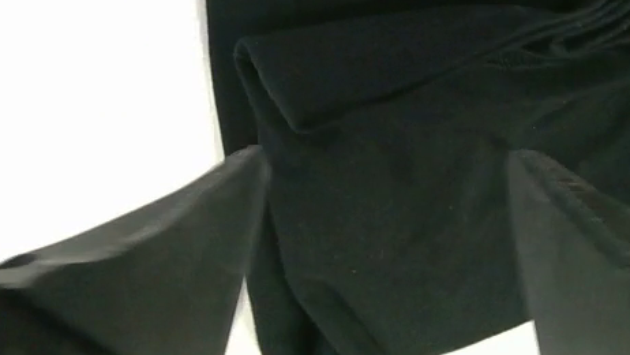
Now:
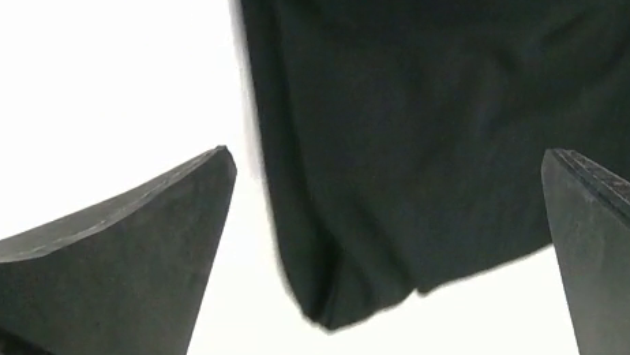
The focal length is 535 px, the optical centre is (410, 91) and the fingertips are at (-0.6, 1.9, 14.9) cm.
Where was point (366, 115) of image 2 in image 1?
[348, 203]
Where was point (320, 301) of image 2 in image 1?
out of view
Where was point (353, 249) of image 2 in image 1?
[331, 332]
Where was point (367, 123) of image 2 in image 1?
[349, 211]
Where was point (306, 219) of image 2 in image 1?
[285, 301]
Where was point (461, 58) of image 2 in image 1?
[451, 142]
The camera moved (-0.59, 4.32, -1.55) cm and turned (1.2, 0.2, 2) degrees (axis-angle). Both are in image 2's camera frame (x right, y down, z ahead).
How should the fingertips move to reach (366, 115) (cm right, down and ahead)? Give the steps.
Same point in image 1: (348, 203)
Lens distortion: small
With the camera's turn undone = (348, 203) rotated by (-1.2, -0.2, -2) degrees = (350, 217)
Disparity in y = 217 − 115 = 102 px
Pixels from centre = 217 − 91 = 126 px
Depth = (focal length × move down − pixels from centre × move ahead) / disparity = (535 × 4.32 − 126 × (-1.55)) / 102 = (2311.2 − (-195.3)) / 102 = 2506.5 / 102 = 24.6 cm
Right of the camera = (x − centre x) × depth / focal length = (366 − 410) × 24.6 / 535 = -2.0 cm
Down from the camera = (y − centre y) × depth / focal length = (115 − 91) × 24.6 / 535 = 1.1 cm
From the fingertips = (right, down, depth) − fingertips = (-2.0, 1.1, 24.6) − (-0.6, 1.9, 14.9) = (-1.4, -0.8, 9.7) cm
Between the fingers? no
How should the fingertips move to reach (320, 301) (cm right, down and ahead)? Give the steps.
Same point in image 1: out of view, so can't triangulate
Depth ≈ 27.1 cm
Right of the camera ≈ -4.6 cm
Down from the camera ≈ 10.8 cm
From the fingertips = (right, down, depth) − fingertips = (-4.6, 10.8, 27.1) − (-0.6, 1.9, 14.9) = (-4.0, 8.9, 12.2) cm
Between the fingers? no
